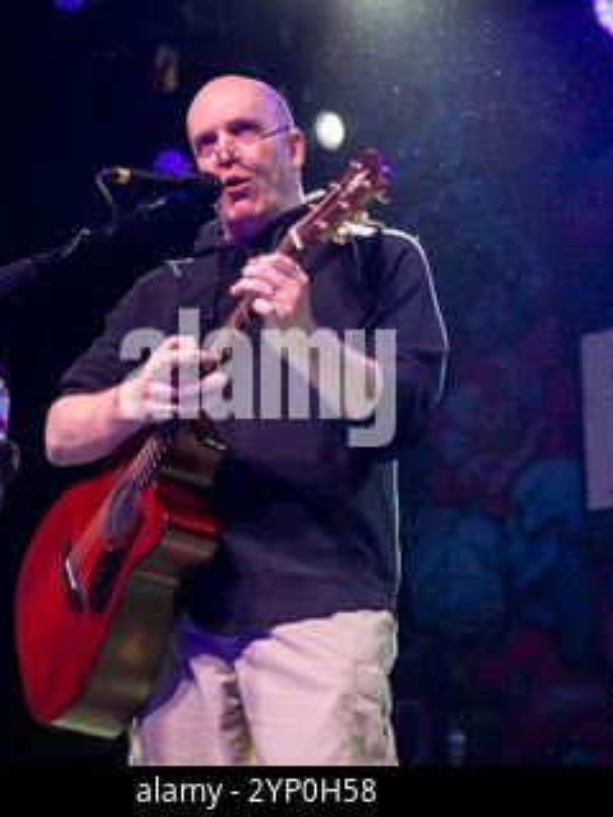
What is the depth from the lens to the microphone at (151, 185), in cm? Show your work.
Opposite edges: (99, 179), (220, 189)
Real size parallel to the image plane ≈ 26.7 cm
Size in pixels = √((220 - 99)² + (189 - 179)²) = 121 px
Focal length ≈ 1350 px
Depth = focal length · real size / size in pixels = 1350 · 26.7 / 121 = 297.9 cm
